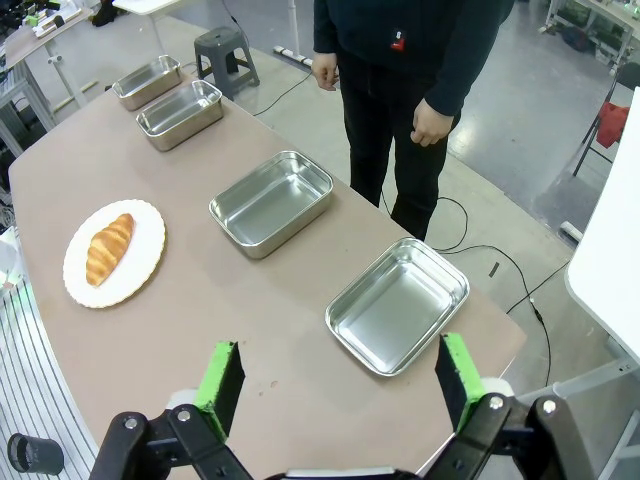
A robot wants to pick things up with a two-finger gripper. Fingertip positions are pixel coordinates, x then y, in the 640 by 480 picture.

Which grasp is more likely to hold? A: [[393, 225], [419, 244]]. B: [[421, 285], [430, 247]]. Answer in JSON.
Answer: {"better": "B", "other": "finger_hits_object"}

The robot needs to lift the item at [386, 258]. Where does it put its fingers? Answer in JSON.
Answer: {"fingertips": [[353, 271], [382, 294]]}

